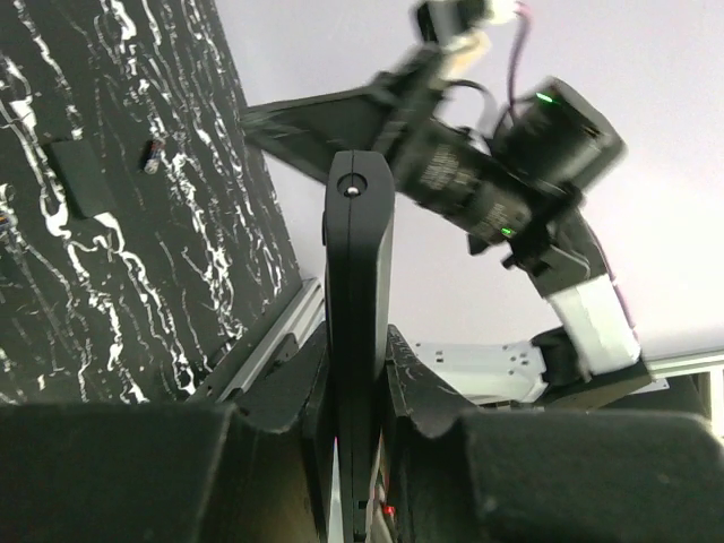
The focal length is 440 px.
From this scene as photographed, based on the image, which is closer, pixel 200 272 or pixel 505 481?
pixel 505 481

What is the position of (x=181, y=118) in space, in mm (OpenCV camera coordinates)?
(-204, -176, 490)

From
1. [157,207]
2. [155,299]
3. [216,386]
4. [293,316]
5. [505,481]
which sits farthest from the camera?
[293,316]

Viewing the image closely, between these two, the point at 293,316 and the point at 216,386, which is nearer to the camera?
the point at 216,386

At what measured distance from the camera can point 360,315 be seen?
3.50 inches

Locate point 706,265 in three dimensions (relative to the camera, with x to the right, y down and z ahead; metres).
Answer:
(0.581, -0.018, 0.739)

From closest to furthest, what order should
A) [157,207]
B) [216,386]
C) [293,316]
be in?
1. [157,207]
2. [216,386]
3. [293,316]

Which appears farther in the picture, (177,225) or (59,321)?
(177,225)

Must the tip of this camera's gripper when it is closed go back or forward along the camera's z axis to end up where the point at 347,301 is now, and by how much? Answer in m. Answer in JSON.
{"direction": "back", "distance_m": 0.062}

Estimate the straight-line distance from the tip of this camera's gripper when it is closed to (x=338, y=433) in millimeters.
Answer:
46

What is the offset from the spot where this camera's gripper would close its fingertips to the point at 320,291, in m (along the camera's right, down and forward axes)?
(-0.081, 0.011, 0.698)

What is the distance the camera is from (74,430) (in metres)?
0.033

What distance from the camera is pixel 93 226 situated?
334mm

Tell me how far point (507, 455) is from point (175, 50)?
59.5 cm

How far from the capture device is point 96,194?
0.343 m

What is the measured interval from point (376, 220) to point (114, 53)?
43.8 cm

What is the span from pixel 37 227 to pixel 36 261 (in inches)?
0.93

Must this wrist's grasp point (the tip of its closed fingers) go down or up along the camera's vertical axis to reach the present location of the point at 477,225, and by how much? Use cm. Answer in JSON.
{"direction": "up", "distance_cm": 5.6}

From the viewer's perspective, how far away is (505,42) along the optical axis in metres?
0.672

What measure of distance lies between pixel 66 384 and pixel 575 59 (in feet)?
2.487

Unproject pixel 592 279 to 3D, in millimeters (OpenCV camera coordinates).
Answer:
(192, 4, 369)

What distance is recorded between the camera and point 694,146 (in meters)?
0.683

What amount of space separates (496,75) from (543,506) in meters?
0.764

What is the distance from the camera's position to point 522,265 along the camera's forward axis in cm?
35.0

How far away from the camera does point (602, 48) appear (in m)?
0.657

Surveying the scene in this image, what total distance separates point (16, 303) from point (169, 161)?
0.229m

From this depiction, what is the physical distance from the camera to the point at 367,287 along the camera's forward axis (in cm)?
8.5
